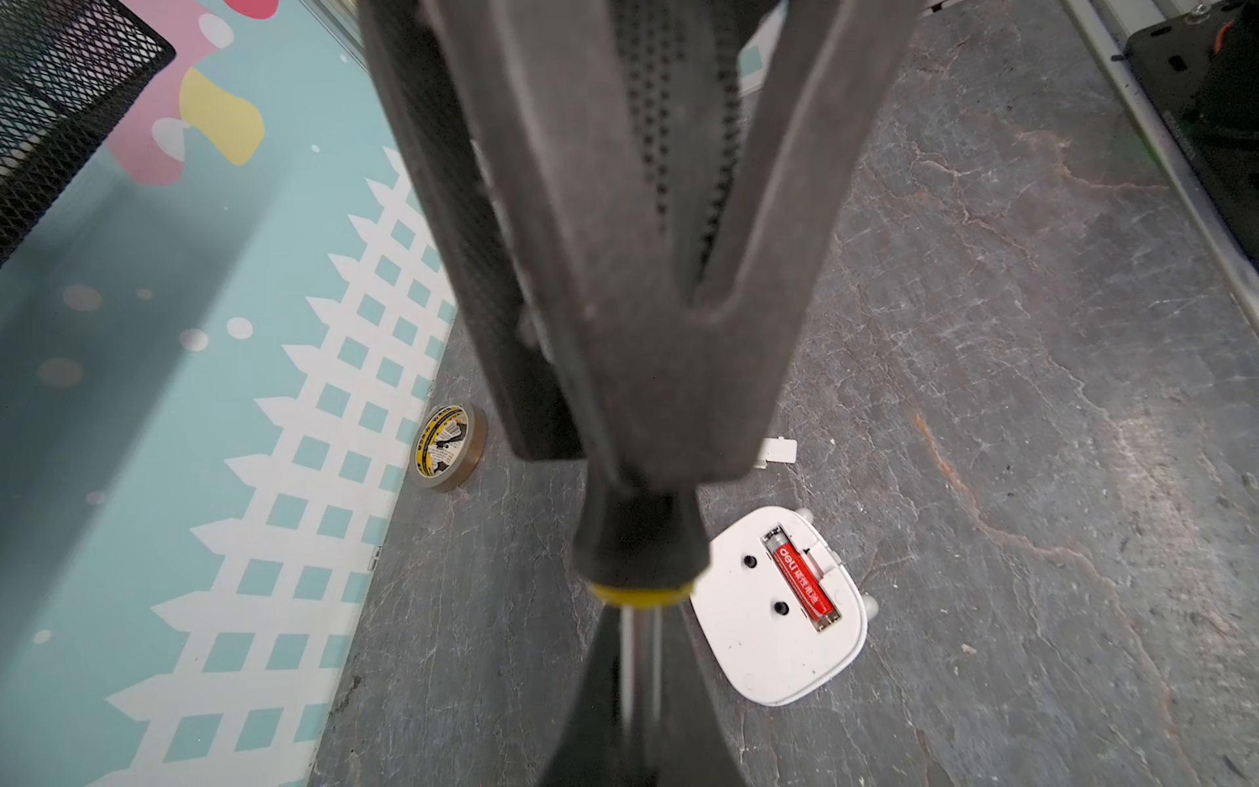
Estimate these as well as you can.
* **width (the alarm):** 91 mm
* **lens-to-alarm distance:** 254 mm
